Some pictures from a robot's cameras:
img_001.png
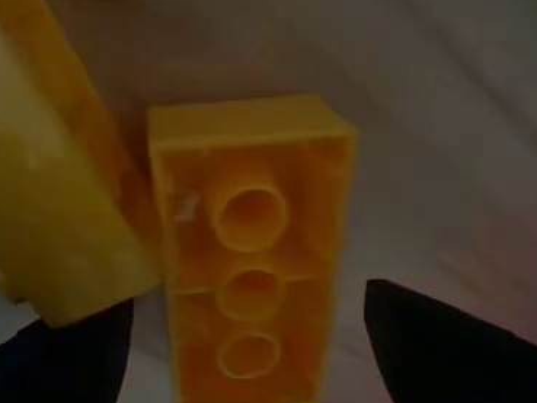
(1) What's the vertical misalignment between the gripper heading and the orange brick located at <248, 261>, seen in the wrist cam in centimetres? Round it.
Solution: 2 up
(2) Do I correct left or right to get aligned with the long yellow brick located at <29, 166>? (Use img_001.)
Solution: left
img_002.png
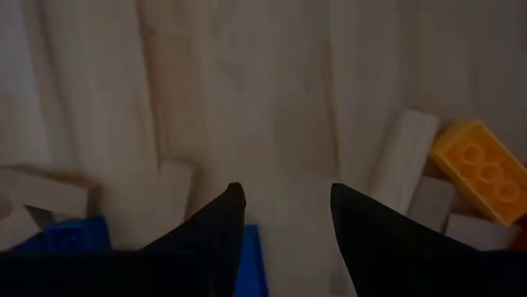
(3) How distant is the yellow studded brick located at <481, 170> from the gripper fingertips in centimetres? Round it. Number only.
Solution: 14
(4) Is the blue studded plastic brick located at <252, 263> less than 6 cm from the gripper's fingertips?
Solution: nope
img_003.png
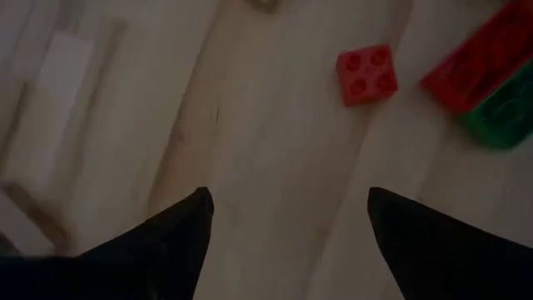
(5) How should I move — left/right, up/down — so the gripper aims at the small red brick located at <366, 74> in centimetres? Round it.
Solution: 5 to the right, 4 up
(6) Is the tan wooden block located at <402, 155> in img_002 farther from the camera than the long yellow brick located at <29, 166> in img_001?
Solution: yep
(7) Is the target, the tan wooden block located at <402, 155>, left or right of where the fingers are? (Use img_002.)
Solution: right
